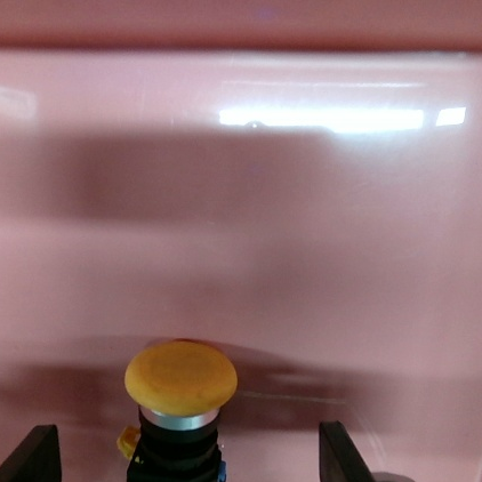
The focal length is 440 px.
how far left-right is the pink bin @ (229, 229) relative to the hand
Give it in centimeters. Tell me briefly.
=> Taken left-right from the claw, the pink bin @ (229, 229) is located 1.4cm right.
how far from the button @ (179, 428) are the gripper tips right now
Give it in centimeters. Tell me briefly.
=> From the fingertips, the distance to the button @ (179, 428) comes to 1.2cm.
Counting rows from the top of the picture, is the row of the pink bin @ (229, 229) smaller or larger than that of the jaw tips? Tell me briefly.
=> The row number is smaller for the pink bin @ (229, 229).
